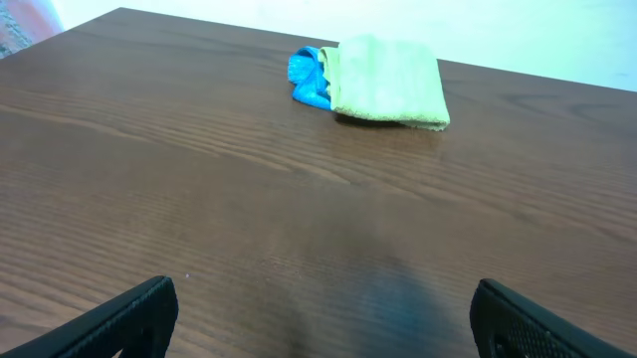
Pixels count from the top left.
Q: Along the horizontal axis, is the green cloth seen at (381, 75) left of the end effector?
A: No.
Q: State whether the fingertips appear to the right or left of the blue cloth seen at (306, 78) in the image.
A: Right.
Q: As seen in this image, should the gripper go down or up to get clear of the green cloth seen at (381, 75)?
A: Down.
